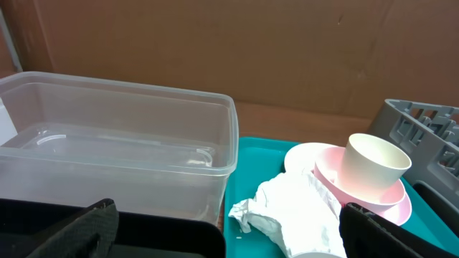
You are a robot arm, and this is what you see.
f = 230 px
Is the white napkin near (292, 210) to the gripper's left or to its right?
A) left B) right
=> B
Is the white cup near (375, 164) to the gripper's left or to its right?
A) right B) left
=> A
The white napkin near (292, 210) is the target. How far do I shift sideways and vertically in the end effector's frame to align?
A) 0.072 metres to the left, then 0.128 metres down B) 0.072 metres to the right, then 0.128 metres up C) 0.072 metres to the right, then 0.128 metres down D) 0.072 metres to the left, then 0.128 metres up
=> C
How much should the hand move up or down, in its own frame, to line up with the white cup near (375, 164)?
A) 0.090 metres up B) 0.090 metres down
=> B
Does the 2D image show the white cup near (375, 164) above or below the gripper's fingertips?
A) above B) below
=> A
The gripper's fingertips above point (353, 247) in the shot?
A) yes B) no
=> A
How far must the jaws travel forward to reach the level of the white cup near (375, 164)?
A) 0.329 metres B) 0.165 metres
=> B
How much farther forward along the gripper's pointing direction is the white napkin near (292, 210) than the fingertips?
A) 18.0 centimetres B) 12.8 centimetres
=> B
